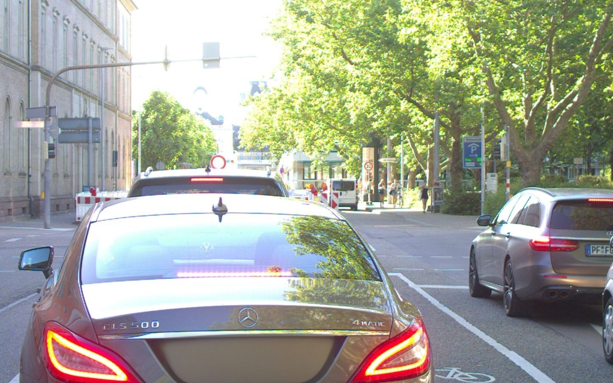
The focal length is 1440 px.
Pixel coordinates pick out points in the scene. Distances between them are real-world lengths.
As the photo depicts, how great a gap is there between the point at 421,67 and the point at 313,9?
715 centimetres

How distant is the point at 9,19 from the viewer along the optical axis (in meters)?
49.8

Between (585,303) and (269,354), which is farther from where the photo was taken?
(585,303)

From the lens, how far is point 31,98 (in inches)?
2119

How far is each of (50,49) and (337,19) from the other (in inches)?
724

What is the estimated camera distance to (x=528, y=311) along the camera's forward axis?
1620 cm

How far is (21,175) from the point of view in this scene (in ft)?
170

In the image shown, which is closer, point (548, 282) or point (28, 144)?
point (548, 282)

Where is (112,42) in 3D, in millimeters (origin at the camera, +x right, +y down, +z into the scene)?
(-10516, -8030, 77544)

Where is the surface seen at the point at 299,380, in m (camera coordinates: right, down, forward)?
(-0.03, 0.76, 5.81)

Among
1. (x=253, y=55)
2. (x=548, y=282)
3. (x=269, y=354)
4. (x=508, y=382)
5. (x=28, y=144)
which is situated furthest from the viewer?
(x=28, y=144)

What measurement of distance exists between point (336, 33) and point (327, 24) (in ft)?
13.6

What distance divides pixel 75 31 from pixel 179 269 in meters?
58.2

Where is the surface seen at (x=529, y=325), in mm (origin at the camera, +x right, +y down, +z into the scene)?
(2394, 1434, 15464)

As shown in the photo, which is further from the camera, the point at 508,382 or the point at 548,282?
the point at 548,282

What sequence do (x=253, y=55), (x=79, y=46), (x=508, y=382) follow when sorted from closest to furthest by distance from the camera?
(x=508, y=382), (x=253, y=55), (x=79, y=46)

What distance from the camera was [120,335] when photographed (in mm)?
5696

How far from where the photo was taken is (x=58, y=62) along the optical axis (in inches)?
2332

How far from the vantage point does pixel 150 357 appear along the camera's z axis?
5666mm

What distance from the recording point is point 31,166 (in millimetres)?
53829

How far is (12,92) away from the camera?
4998 centimetres

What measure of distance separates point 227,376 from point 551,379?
234 inches

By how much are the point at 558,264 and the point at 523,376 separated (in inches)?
165
